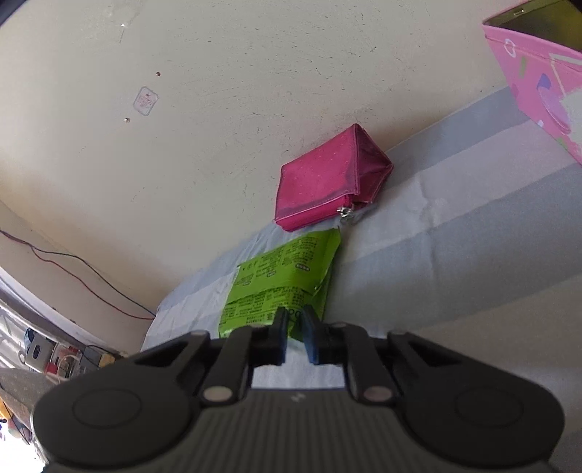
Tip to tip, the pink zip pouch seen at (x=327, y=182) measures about 11 cm.
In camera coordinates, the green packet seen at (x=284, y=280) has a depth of 19 cm.
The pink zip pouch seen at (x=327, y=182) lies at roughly 21 cm from the camera.
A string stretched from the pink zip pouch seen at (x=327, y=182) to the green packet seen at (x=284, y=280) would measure 9 cm.
